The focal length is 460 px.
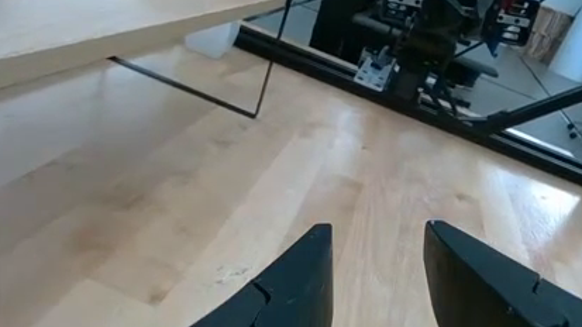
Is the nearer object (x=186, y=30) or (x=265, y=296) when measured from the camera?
(x=265, y=296)

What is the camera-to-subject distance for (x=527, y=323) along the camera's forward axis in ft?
0.19

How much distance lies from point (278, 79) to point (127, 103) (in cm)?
26.5

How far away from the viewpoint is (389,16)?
21.93 inches

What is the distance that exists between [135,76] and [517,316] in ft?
1.80

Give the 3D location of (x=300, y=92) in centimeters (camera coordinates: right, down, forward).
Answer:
(1.6, -10.5, 67.5)

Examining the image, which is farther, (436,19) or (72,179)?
(436,19)

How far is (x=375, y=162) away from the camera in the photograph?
543mm

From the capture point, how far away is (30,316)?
0.25 m

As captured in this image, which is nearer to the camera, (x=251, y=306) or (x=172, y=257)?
(x=251, y=306)

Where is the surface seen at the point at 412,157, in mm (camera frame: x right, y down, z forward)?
(160, -8, 588)

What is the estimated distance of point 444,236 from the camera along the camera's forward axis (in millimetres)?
92

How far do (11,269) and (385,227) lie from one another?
290 millimetres

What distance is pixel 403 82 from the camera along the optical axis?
72.8 cm

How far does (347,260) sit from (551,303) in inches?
12.23

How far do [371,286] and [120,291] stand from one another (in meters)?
0.18

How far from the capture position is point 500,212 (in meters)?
0.53

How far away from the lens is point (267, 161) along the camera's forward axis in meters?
0.47

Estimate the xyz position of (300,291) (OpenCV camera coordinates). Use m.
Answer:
(0.002, 0.020, 0.071)

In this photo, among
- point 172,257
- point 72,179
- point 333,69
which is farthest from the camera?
point 333,69

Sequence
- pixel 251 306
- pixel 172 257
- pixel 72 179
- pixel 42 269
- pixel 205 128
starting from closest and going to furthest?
pixel 251 306
pixel 42 269
pixel 172 257
pixel 72 179
pixel 205 128

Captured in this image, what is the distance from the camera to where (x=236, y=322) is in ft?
0.21
